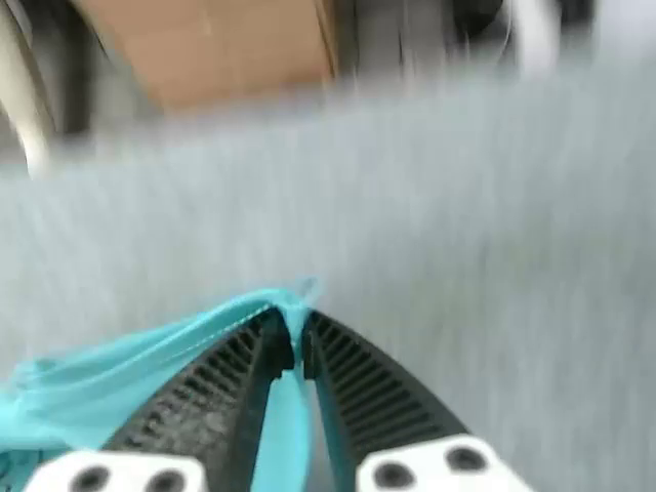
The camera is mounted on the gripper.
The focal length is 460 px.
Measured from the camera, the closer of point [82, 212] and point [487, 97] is point [487, 97].
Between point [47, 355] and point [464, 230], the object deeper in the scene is point [47, 355].
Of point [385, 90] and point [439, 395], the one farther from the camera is point [385, 90].
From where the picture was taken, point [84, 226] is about 430 mm away.
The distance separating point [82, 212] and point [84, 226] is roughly 16 mm.
